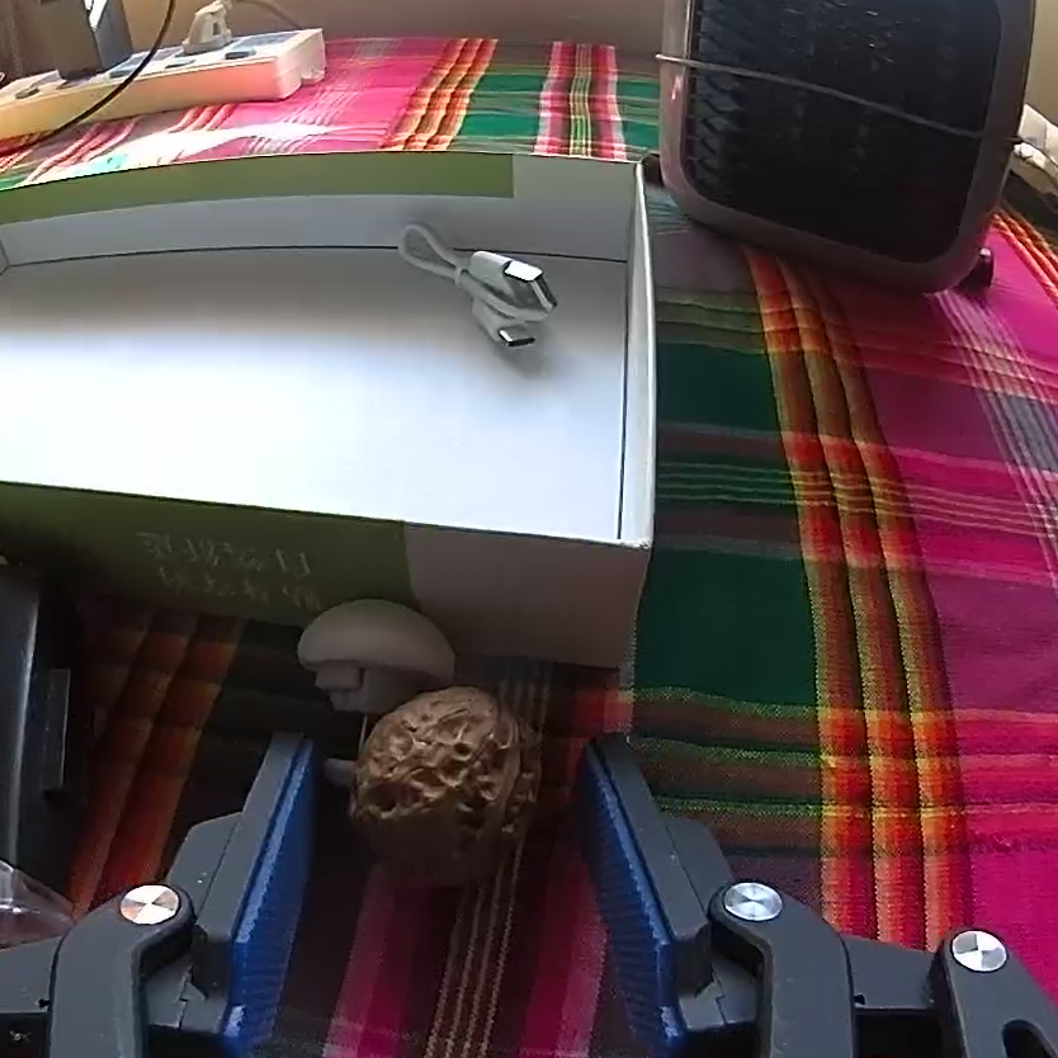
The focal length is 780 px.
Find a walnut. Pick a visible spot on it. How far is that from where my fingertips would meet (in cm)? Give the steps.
Where the fingertips would meet: at (447, 773), depth ≈ 12.9 cm
Walnut: at (443, 797), depth ≈ 10.4 cm
Forward = object depth − fingertip depth = 10.4 − 12.9 = -2.5 cm
Right of the fingertips ≈ -0.1 cm
Down from the fingertips ≈ -0.4 cm
Distance = √(forward² + right² + down²) = √((-2.5)² + (-0.1)² + (-0.4)²) = 2.5 cm
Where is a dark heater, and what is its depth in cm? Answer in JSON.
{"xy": [844, 65], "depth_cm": 17.1}
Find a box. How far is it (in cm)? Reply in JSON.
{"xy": [239, 407], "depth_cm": 19.3}
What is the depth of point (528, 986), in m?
0.11
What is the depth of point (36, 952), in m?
0.07
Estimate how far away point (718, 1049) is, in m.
0.06
